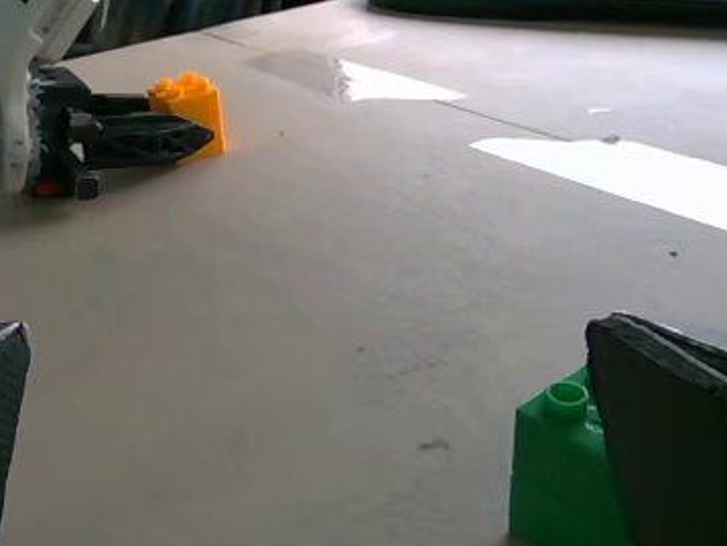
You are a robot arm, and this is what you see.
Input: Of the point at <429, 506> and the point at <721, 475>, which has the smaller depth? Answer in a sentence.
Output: Looking at the point at <429, 506> and the point at <721, 475>, what sits nearer the lens is the point at <721, 475>.
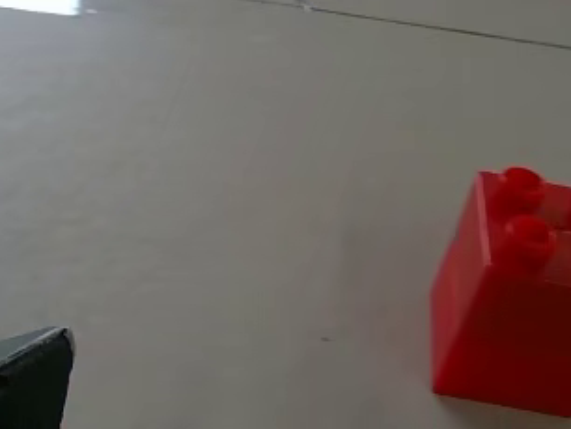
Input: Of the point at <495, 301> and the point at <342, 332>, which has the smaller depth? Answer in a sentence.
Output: Looking at the point at <495, 301> and the point at <342, 332>, what sits nearer the lens is the point at <495, 301>.
